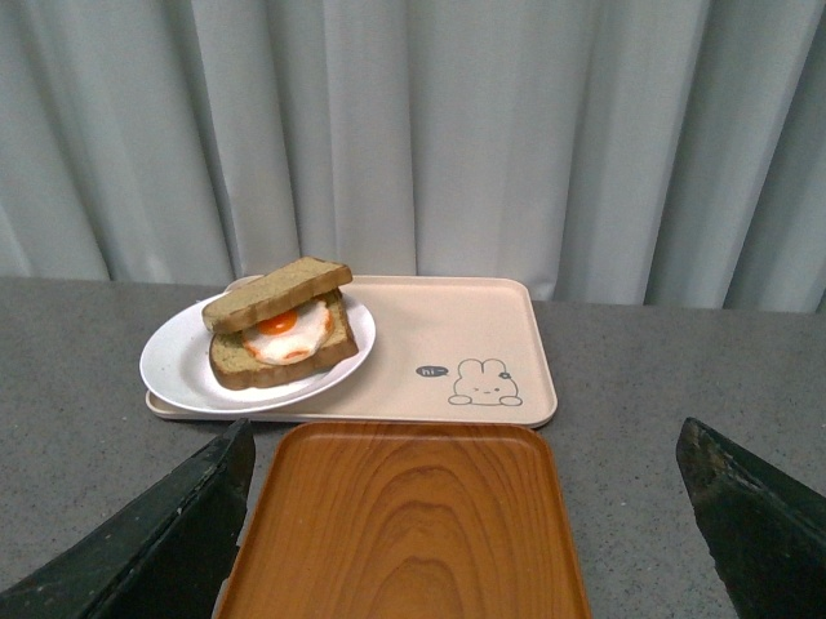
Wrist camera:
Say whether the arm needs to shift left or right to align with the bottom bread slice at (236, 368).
With the gripper as reference, the bottom bread slice at (236, 368) sits to the left.
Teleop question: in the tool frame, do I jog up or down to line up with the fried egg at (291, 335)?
In the gripper frame, the vertical direction toward the fried egg at (291, 335) is down.
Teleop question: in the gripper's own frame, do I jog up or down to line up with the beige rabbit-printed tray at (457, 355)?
In the tool frame, pointing straight at the beige rabbit-printed tray at (457, 355) requires the gripper to move down.
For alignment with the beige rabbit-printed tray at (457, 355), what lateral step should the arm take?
With respect to the gripper tips, the lateral displacement of the beige rabbit-printed tray at (457, 355) is 0.036m right.
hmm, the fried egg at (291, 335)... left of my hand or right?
In the photo, the fried egg at (291, 335) is found to the left of the gripper.
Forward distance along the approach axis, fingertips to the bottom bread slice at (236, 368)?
Along where the gripper points, the separation between its tips and the bottom bread slice at (236, 368) is 0.310m.
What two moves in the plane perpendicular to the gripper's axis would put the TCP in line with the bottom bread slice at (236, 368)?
Aligning the claw with the bottom bread slice at (236, 368) in gripper coordinates takes 0.173m left and 0.210m down.
